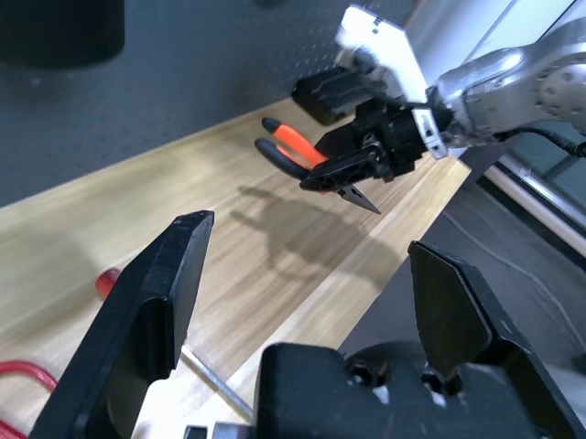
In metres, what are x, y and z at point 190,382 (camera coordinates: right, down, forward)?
(-0.077, 0.124, 0.276)

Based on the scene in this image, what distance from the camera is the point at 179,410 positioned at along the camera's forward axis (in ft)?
0.86

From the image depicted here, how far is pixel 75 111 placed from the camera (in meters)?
0.29

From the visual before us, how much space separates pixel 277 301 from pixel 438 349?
25.3 cm

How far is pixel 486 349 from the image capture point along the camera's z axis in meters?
0.08

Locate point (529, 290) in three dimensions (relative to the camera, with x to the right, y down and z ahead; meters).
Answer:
(1.017, 0.294, 1.526)

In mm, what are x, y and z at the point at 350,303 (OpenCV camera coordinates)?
(60, 84, 370)

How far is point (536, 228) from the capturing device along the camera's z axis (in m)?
1.81

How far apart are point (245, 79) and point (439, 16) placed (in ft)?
2.10

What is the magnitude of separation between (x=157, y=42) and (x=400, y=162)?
23.3 cm

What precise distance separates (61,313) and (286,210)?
242 mm

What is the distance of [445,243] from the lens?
1534mm

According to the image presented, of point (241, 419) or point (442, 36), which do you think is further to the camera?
point (442, 36)

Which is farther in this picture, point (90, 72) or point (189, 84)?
point (189, 84)

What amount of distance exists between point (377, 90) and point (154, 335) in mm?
271

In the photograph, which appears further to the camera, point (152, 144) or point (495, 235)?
point (495, 235)

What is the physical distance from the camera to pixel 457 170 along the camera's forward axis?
0.64 meters

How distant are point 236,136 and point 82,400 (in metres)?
0.45

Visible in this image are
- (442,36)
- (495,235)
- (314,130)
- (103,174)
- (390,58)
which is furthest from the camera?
(495,235)

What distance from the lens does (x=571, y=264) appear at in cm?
173.3

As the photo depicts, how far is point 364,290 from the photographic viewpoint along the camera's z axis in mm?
387

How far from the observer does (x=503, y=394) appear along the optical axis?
0.06 meters

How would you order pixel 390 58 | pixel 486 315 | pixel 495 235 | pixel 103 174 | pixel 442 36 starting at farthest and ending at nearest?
pixel 495 235 → pixel 442 36 → pixel 103 174 → pixel 390 58 → pixel 486 315
